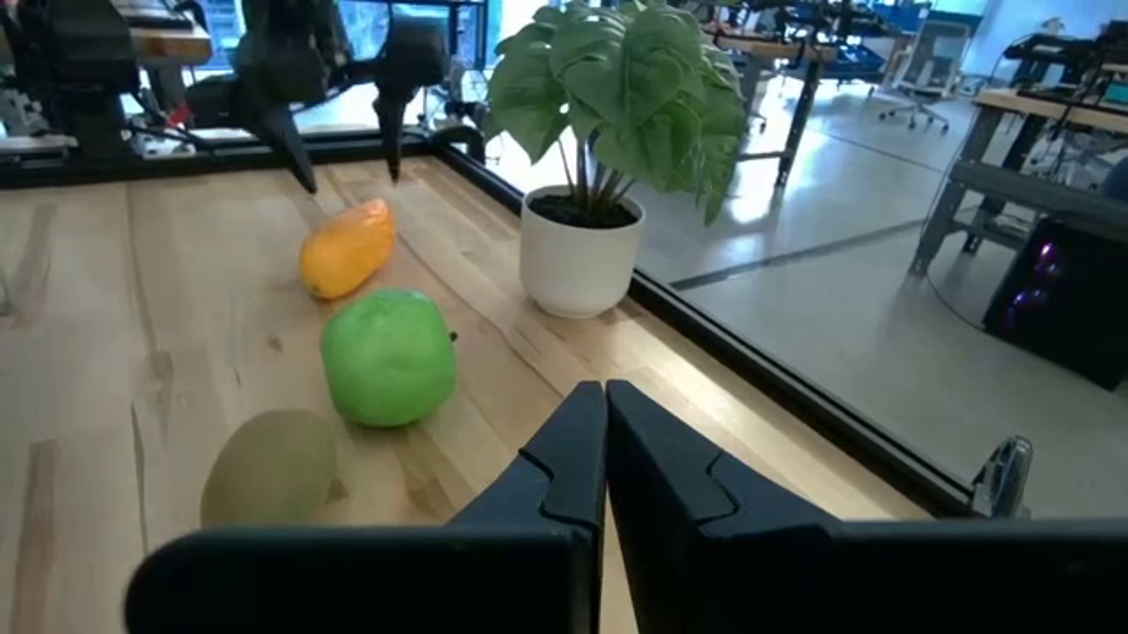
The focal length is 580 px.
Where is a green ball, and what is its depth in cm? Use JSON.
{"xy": [390, 361], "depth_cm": 29.7}
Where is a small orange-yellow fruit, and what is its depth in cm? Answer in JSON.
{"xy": [346, 249], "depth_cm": 43.8}
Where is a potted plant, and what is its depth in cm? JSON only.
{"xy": [608, 73], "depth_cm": 31.8}
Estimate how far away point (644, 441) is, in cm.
8.0
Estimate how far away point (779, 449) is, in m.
0.353
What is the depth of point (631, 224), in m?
0.418
